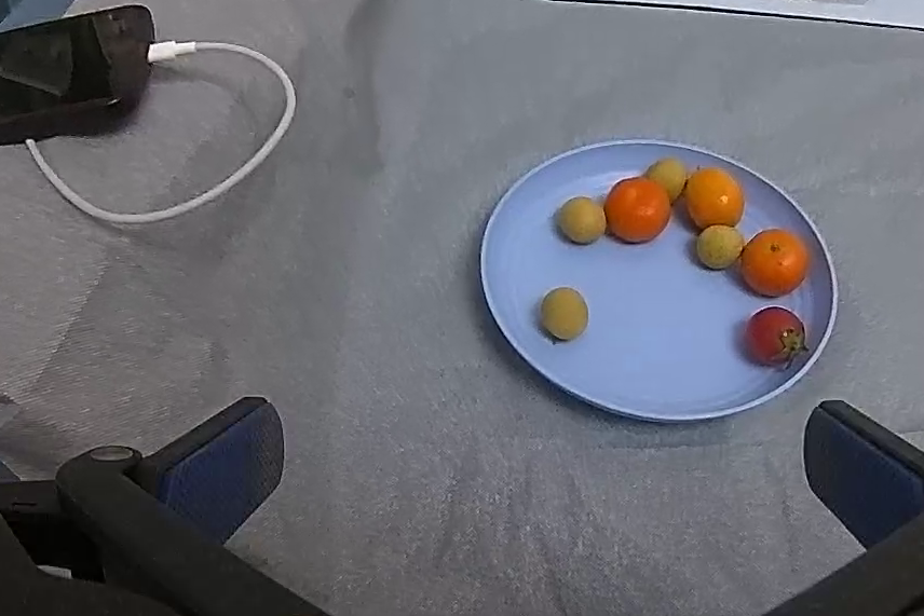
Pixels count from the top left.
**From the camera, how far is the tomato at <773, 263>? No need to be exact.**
43 cm

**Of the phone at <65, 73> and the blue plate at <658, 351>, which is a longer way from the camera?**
The blue plate

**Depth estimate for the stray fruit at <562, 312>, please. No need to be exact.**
41 cm

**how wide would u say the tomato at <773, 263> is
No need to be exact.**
4 cm

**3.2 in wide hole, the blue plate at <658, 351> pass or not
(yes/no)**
No

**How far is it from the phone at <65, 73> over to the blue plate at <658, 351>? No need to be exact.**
32 cm

